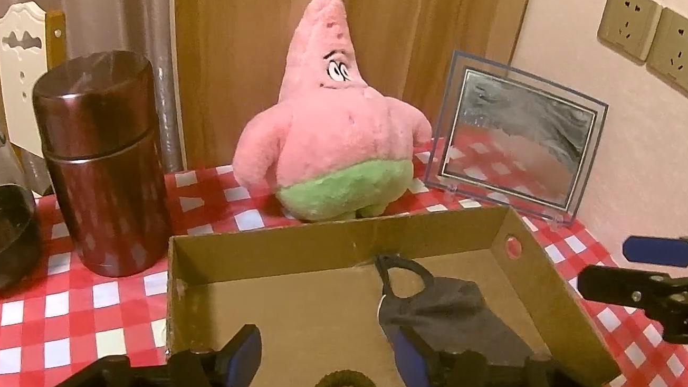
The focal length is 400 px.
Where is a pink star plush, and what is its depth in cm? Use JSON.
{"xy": [335, 125], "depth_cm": 35.6}
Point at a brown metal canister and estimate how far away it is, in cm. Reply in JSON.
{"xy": [103, 162], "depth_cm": 27.5}
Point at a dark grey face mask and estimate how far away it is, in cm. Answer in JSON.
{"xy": [446, 310], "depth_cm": 33.3}
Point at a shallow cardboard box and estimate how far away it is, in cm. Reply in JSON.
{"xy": [340, 231], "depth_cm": 35.3}
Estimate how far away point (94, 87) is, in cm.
24.4
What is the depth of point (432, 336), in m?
0.306
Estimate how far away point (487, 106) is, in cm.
43.7
